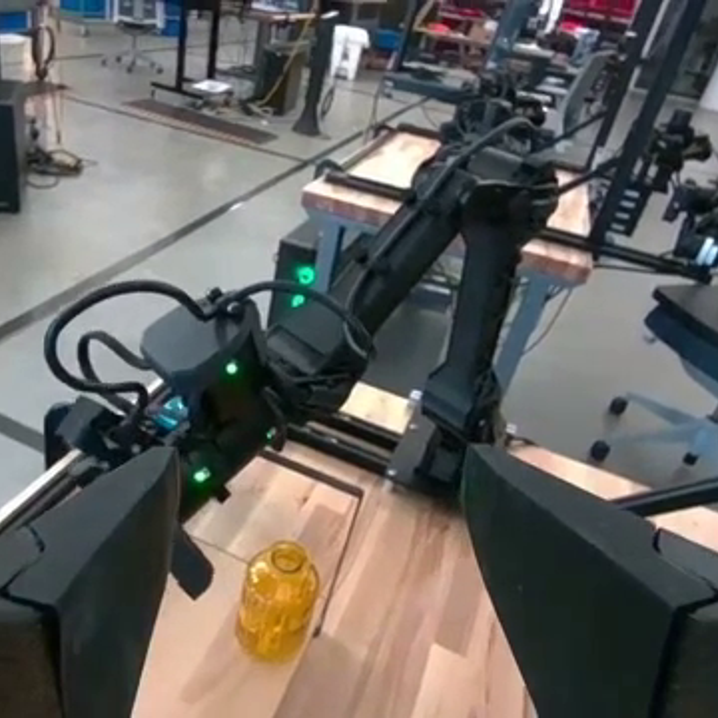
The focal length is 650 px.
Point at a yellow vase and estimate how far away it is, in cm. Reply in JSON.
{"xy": [282, 581], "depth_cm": 50.3}
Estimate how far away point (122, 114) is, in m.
5.528
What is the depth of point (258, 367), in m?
0.446
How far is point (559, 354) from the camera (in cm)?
290.1
